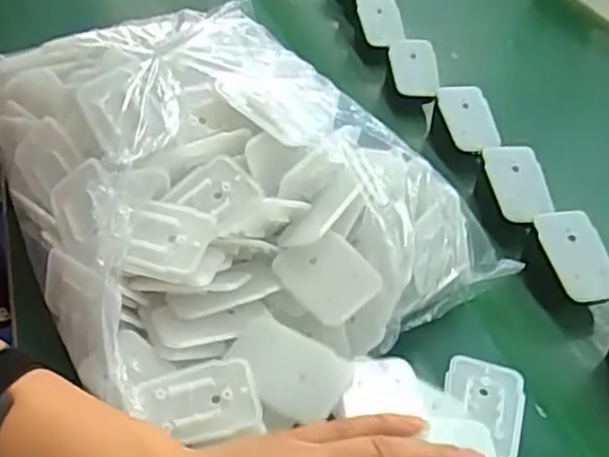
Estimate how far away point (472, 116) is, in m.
0.607
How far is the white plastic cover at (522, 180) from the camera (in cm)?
54.2
